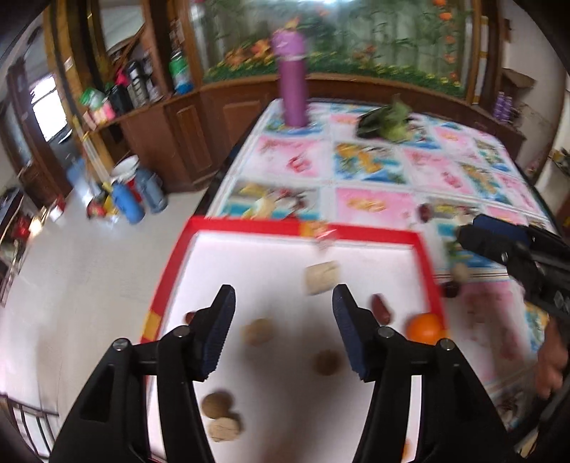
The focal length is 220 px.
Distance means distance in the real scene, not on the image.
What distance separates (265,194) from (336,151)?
0.169m

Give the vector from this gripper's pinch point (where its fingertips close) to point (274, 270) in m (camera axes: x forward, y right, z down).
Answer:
(0.084, -0.008, 0.000)

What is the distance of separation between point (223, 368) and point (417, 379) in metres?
0.170

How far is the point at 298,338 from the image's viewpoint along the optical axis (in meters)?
0.170

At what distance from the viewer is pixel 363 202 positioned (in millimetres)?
281

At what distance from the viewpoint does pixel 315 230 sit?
215mm

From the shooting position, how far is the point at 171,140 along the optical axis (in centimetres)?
116.8

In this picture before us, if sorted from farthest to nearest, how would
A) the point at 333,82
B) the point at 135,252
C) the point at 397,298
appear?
the point at 135,252
the point at 333,82
the point at 397,298

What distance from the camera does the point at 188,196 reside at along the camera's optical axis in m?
1.495

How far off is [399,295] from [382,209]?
0.407 ft

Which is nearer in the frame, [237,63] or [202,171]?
[237,63]

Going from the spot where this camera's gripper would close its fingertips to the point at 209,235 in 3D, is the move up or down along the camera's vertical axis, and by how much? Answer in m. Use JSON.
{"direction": "up", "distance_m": 0.034}

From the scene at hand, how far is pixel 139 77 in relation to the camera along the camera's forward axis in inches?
38.94

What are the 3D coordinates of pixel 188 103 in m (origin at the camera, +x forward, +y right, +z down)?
(1.073, -0.570, -0.798)

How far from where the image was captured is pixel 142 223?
137.2 cm

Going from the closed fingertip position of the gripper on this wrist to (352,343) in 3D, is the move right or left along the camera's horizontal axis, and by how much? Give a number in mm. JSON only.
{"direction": "right", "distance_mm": 29}

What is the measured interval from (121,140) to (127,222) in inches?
30.07

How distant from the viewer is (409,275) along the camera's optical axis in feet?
0.667

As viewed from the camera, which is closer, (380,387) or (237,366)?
(380,387)

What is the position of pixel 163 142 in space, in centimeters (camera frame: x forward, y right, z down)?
(117.8, -77.0, -59.7)

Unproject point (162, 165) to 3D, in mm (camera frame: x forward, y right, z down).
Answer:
(1329, -852, -491)

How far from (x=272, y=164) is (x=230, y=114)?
1089 millimetres

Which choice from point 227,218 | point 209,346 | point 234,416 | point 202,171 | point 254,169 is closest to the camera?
point 209,346

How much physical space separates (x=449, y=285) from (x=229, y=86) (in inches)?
52.66

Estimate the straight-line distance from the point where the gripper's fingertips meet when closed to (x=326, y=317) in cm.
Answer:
7.4

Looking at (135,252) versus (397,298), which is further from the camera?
(135,252)

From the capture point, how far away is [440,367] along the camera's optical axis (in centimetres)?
5.1
